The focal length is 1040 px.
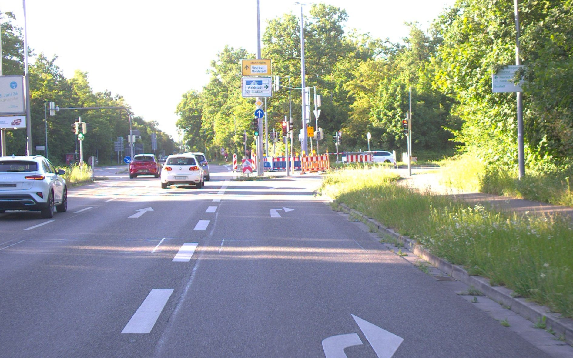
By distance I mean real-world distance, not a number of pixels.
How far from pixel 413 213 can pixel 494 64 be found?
1288cm

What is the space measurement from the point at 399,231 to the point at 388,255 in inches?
136

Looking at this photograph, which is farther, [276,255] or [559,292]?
[276,255]

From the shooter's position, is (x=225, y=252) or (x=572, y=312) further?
(x=225, y=252)

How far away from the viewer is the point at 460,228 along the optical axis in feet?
50.7

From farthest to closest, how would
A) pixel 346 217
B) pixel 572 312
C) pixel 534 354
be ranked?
pixel 346 217 → pixel 572 312 → pixel 534 354

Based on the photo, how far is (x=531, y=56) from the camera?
28.4 m

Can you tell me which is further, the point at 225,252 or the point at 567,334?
the point at 225,252

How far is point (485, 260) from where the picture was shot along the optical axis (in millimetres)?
12488

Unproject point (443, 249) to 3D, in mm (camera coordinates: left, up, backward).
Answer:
(-2207, -982, -14610)

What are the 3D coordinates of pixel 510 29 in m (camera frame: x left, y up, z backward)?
(-6.22, 4.13, -28.90)

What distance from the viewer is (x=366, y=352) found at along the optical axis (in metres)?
8.21

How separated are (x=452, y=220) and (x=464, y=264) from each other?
2.46 m

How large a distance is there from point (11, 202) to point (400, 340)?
52.1 feet

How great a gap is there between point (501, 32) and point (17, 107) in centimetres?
2118

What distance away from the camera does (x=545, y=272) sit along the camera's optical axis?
35.2 ft

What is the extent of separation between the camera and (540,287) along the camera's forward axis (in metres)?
10.1

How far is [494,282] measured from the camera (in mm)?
11838

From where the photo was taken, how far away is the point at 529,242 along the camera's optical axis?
41.2ft

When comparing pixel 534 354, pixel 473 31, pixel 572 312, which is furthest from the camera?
pixel 473 31

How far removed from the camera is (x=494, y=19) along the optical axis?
3015cm

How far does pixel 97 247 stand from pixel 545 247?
8.15 metres

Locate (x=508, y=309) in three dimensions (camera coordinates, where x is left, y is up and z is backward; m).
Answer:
(-2.24, -1.31, -10.50)
